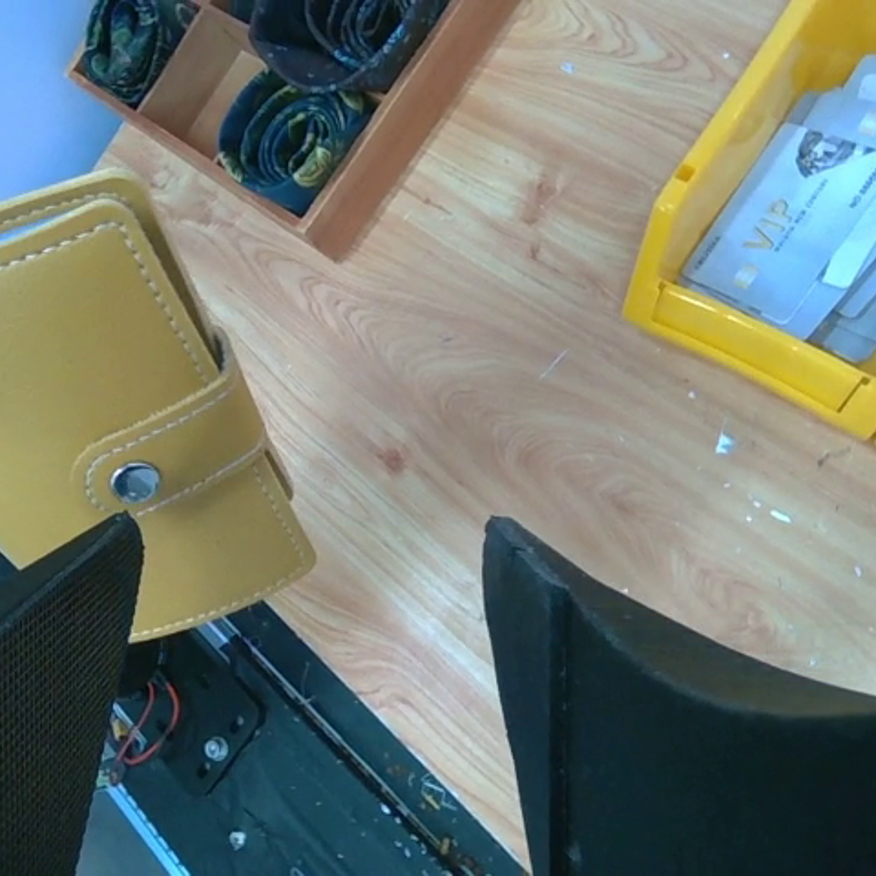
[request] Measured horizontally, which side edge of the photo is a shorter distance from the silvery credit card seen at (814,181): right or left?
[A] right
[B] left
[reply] A
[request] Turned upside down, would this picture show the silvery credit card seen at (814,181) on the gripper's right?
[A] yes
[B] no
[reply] B
